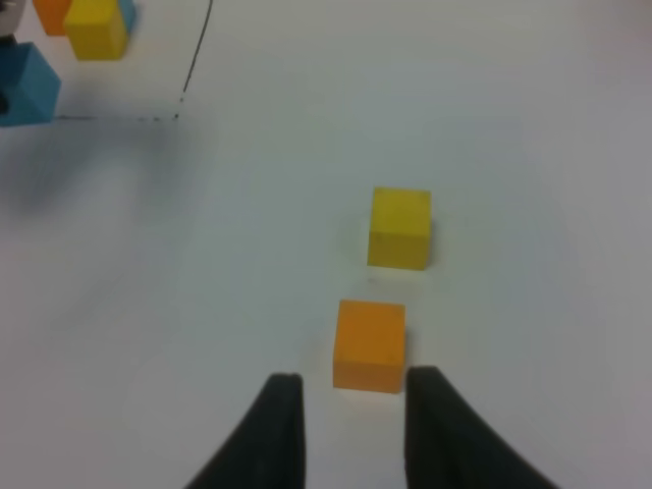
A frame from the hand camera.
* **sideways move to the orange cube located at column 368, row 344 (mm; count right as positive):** 27
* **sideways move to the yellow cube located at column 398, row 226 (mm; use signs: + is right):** 53
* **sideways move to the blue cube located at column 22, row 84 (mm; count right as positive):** -180
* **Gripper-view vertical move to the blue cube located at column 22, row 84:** up
